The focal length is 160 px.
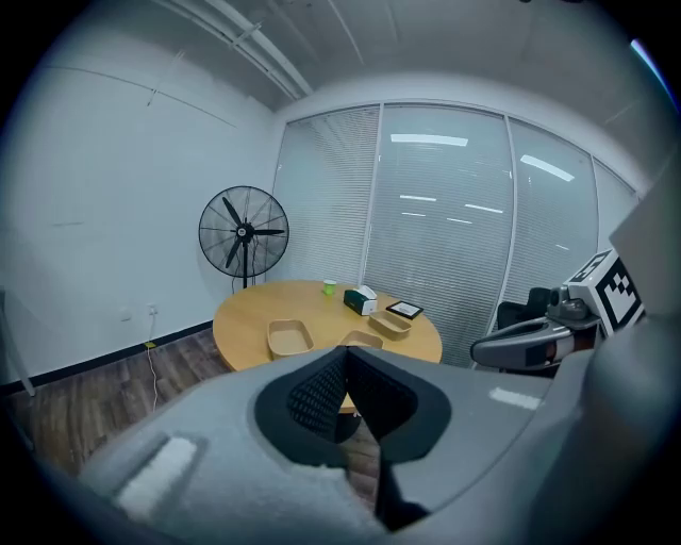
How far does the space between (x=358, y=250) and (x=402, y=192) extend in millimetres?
568

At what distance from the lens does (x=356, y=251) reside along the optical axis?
1281 millimetres

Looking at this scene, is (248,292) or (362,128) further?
(362,128)

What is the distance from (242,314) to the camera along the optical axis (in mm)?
547

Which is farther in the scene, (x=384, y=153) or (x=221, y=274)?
(x=221, y=274)

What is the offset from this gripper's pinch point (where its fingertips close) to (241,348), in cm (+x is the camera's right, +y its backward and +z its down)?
(-28.6, -26.3, 16.3)

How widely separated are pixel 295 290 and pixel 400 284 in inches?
30.11

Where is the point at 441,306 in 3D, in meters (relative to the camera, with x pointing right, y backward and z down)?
(0.734, -1.076, 0.270)

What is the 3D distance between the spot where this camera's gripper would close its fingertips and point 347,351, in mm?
11

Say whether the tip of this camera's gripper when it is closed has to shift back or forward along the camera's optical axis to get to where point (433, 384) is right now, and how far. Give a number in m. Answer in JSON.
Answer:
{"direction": "back", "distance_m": 0.058}

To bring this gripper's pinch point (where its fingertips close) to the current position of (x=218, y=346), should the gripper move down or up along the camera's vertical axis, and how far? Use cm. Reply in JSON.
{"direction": "down", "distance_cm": 15.8}

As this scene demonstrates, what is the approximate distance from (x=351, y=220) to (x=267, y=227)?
0.718 metres

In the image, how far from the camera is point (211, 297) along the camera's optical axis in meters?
1.369

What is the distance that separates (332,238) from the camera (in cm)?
135.2

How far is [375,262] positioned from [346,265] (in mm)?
240

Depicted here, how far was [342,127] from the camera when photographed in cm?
119.6

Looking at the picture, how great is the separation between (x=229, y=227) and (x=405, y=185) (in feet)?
4.720

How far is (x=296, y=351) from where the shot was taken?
16.32 inches

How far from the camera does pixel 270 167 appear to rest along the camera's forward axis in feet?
4.923

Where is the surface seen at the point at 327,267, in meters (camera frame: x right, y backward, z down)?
(-0.133, -1.399, -0.019)

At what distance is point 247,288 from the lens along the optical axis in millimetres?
807

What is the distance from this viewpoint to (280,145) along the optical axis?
58.93 inches

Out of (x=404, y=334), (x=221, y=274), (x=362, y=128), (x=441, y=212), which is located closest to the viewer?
(x=404, y=334)

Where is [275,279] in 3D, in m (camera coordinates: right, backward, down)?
(-0.725, -1.654, 0.103)

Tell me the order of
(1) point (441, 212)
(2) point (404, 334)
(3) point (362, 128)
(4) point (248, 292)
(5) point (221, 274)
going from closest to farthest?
(2) point (404, 334) < (4) point (248, 292) < (1) point (441, 212) < (3) point (362, 128) < (5) point (221, 274)

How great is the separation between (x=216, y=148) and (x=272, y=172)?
63.7 centimetres

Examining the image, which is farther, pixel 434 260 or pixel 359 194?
pixel 359 194
